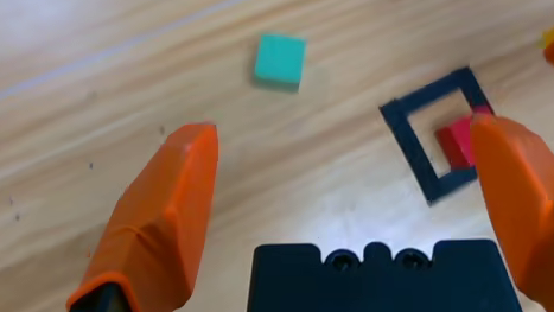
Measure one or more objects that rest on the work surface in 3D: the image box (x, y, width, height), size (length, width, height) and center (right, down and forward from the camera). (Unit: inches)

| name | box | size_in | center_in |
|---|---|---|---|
| green cube | [254, 34, 52, 57] | [1.7, 1.6, 1.6] | [0.1, -3.2, 16.4] |

